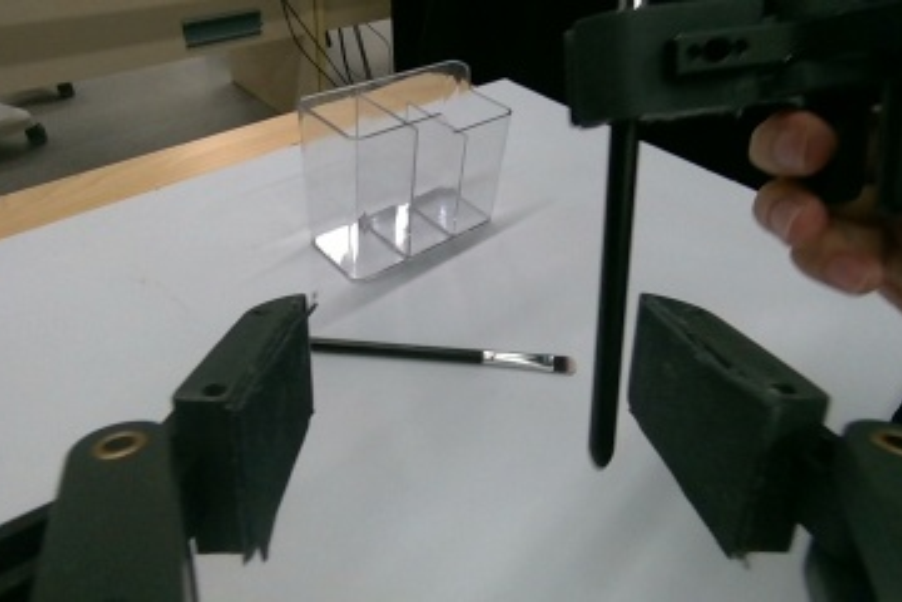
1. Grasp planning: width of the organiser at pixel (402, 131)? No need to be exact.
approximately 13 centimeters
